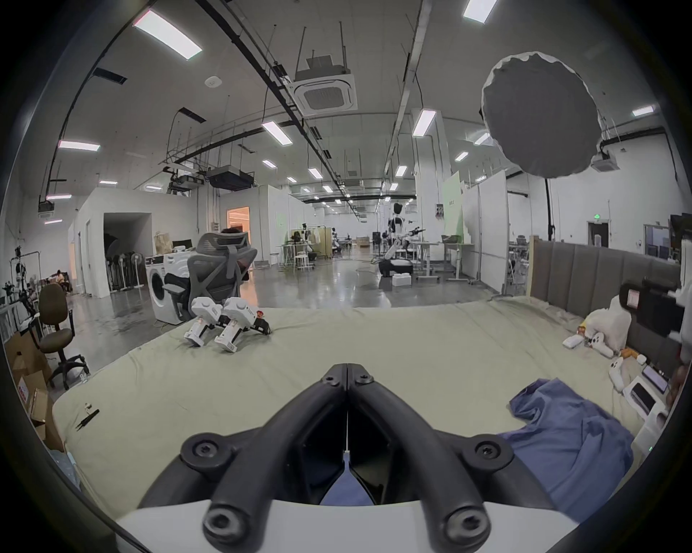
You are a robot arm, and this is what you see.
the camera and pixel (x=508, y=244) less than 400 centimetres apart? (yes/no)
Yes
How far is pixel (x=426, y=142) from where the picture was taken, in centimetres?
Approximately 510.1 centimetres
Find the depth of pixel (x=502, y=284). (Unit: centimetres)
Approximately 228.2 centimetres
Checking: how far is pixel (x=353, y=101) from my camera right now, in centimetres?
Approximately 258.9 centimetres
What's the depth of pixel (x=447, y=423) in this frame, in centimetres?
Approximately 30.4 centimetres
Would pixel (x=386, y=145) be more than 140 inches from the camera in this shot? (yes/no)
Yes
